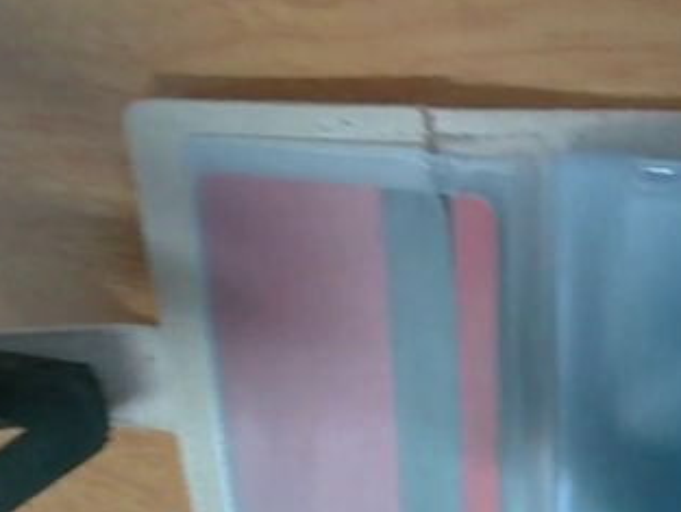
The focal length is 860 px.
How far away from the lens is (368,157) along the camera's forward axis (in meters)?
0.117

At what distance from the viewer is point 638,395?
98 millimetres

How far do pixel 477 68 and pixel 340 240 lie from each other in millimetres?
32

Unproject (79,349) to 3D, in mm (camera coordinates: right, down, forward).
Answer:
(-52, 19, 176)

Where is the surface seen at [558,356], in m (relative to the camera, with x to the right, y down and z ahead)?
(0.027, 0.012, 0.105)

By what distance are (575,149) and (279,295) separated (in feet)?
0.177

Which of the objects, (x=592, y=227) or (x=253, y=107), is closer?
(x=592, y=227)

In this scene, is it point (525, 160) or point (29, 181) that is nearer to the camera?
point (525, 160)

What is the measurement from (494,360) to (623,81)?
0.127ft

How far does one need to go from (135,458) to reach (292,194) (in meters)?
0.082

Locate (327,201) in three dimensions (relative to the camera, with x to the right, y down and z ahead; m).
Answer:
(-0.002, -0.008, 0.124)

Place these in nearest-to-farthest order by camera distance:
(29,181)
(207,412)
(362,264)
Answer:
(362,264) < (207,412) < (29,181)

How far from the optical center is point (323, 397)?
13.3 cm

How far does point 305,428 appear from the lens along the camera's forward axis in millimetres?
137

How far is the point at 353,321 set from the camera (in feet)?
0.411

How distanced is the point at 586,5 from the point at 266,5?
49 mm

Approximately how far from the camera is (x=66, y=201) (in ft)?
0.560

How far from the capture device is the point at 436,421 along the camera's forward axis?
0.120m

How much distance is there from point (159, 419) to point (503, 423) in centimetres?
7.8

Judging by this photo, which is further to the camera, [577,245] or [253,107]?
[253,107]

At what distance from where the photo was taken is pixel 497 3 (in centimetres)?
10.3

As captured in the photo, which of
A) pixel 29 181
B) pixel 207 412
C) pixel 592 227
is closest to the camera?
pixel 592 227

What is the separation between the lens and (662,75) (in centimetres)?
9.2
